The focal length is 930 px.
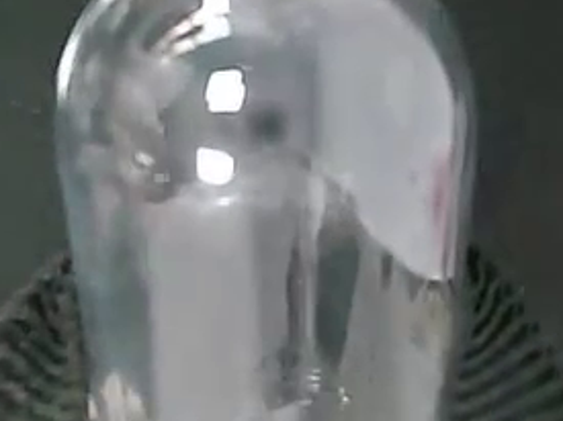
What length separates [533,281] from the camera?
0.226m

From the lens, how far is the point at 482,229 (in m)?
0.221

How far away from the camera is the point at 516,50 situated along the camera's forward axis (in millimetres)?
211

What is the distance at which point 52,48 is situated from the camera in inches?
7.83

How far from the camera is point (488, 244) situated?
0.223 metres

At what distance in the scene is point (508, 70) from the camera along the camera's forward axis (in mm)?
212

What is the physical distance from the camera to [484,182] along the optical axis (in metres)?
0.218

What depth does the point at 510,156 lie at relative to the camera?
0.217 meters
